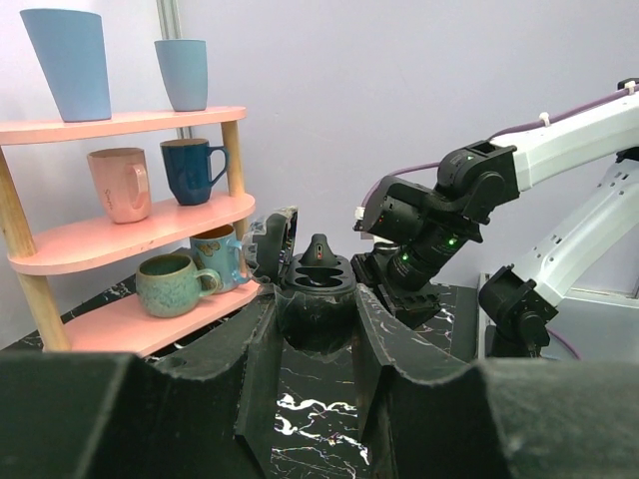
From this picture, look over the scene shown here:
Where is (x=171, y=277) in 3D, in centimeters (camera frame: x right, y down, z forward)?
(-24.6, 5.7, 63.7)

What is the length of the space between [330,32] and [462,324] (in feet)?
2.01

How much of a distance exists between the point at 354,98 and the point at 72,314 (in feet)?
2.31

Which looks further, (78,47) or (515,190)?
(78,47)

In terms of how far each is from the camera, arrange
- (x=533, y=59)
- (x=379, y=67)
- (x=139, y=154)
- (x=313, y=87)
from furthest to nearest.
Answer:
(x=313, y=87)
(x=379, y=67)
(x=533, y=59)
(x=139, y=154)

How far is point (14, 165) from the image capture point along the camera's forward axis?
0.63 m

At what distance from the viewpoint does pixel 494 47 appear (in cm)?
68.2

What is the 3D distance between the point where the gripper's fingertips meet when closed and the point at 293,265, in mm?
19

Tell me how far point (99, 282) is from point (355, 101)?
66.4cm

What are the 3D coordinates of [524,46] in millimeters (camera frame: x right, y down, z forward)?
(352, -341, 666)

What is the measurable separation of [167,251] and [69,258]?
15.14 inches

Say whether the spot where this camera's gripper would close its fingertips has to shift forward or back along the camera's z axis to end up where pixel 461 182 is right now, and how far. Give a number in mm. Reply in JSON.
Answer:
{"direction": "forward", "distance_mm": 255}

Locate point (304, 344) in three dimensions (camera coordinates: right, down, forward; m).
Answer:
(-0.005, 0.030, 0.115)

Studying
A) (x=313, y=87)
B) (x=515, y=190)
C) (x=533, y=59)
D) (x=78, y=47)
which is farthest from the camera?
(x=313, y=87)

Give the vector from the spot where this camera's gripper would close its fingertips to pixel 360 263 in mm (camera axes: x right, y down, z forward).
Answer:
(56, 9, 378)

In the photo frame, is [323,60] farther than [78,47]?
Yes

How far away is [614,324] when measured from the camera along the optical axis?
67.2 centimetres

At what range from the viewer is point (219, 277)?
0.69 m

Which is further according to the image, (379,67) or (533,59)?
(379,67)

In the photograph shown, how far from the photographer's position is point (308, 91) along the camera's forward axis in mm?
826

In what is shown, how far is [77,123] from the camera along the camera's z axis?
0.51 m

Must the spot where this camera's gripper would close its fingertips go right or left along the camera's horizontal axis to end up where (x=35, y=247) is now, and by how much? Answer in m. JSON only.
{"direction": "left", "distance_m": 0.391}

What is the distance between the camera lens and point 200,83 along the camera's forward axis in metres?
0.63

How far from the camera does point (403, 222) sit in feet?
1.41

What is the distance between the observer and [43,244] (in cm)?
55.7

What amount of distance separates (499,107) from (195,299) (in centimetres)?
65.6

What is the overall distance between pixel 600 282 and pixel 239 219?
0.72 meters
